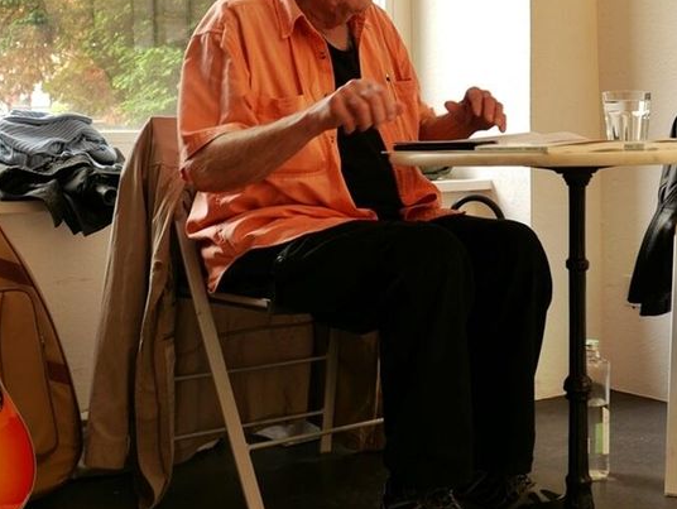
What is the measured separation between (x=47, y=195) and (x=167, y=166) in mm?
327

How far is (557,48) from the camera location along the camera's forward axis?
285 cm

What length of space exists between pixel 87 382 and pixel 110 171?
0.51 meters

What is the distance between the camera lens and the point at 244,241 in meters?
1.83

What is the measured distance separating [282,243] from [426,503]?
481mm

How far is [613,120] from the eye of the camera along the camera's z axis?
163 centimetres

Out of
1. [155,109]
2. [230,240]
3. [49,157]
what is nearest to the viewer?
[230,240]

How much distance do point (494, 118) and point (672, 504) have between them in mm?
807

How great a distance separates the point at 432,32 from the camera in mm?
3072

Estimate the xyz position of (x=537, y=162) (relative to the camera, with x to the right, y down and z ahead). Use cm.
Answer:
(27, -13, 146)

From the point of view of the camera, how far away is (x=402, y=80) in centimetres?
216

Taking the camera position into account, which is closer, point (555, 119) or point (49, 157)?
point (49, 157)

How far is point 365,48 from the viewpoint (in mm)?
2080

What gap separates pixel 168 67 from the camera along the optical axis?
2735 mm

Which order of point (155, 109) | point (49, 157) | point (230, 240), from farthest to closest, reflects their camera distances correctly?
1. point (155, 109)
2. point (49, 157)
3. point (230, 240)

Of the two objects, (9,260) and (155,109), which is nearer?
(9,260)

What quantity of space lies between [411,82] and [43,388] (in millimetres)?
947

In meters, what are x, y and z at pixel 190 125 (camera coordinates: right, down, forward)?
(-0.26, -0.23, 1.86)

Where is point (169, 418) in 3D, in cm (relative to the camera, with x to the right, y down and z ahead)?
(-32, 31, 205)

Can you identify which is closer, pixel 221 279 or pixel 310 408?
pixel 221 279

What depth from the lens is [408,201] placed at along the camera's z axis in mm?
2047

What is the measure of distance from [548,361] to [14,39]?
1.62 m

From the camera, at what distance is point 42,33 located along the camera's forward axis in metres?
2.52
